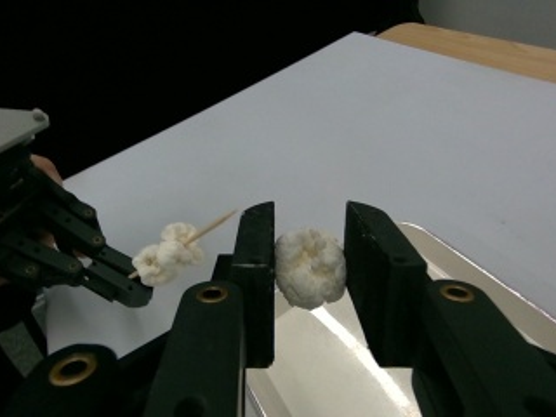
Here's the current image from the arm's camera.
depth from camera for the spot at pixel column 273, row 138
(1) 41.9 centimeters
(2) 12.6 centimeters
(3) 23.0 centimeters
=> (1)
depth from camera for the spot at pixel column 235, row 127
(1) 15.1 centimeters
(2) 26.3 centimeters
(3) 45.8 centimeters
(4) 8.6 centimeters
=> (3)
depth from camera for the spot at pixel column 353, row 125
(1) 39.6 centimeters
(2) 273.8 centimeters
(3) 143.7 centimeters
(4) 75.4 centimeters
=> (1)
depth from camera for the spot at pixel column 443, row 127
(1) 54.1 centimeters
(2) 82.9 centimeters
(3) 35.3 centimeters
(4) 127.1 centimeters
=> (3)
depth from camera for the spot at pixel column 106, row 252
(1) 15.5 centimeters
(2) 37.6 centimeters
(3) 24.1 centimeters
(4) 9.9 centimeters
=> (3)
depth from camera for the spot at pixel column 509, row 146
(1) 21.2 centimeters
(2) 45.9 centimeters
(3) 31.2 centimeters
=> (3)
